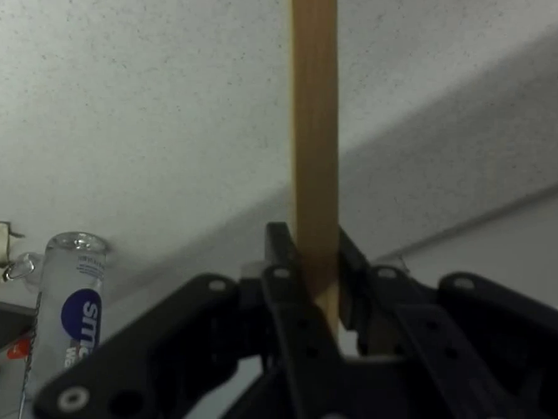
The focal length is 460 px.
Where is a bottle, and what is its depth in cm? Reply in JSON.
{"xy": [64, 341], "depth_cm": 47.5}
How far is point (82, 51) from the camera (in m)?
0.34
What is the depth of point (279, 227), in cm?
16.1
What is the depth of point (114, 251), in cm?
59.3
